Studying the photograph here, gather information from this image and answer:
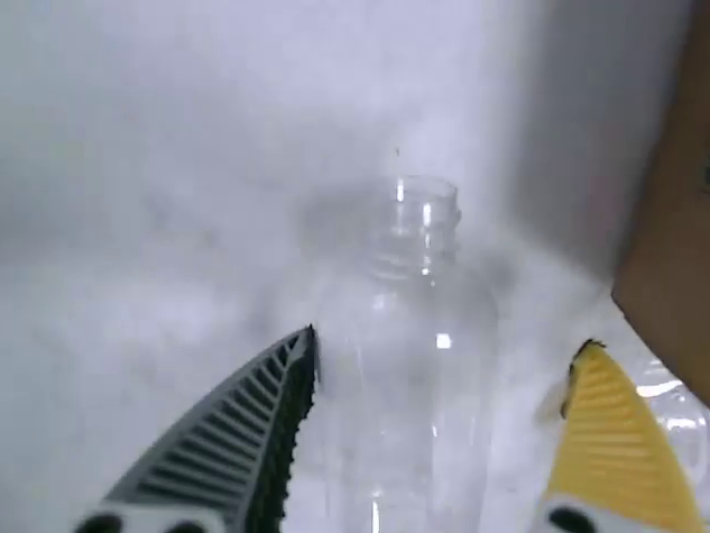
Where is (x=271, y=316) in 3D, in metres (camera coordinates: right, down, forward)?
(-0.022, 0.013, 0.132)

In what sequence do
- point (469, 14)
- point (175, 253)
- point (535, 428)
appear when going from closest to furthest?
1. point (469, 14)
2. point (175, 253)
3. point (535, 428)

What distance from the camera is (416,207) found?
4.72 inches

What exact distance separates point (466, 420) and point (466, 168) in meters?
0.069

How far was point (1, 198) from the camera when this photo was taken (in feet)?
0.386

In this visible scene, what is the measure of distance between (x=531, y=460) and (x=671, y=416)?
42 millimetres

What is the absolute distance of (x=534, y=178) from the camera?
0.117 metres

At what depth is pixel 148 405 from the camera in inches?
5.62

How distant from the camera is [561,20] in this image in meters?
0.104

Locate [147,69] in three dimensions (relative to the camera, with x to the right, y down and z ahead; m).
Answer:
(-0.044, -0.041, 0.107)

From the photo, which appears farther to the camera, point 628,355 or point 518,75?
point 628,355

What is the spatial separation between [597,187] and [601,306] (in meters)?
0.032

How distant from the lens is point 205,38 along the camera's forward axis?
4.13 inches

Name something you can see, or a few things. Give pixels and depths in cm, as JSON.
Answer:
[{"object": "bottle", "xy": [424, 237], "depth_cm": 12.3}]

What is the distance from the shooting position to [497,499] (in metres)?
0.160

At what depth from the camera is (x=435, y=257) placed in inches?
4.90

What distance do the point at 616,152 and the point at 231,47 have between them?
0.287 feet

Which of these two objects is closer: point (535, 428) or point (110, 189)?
point (110, 189)
